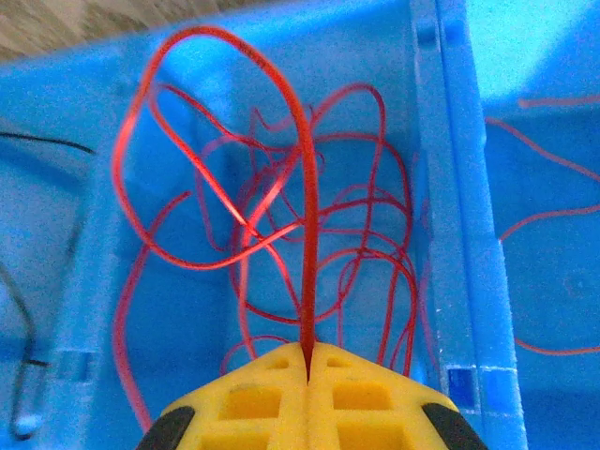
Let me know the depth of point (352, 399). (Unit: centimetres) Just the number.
7.1
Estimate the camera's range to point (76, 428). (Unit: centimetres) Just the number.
13.9
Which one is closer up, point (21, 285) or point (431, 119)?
point (431, 119)
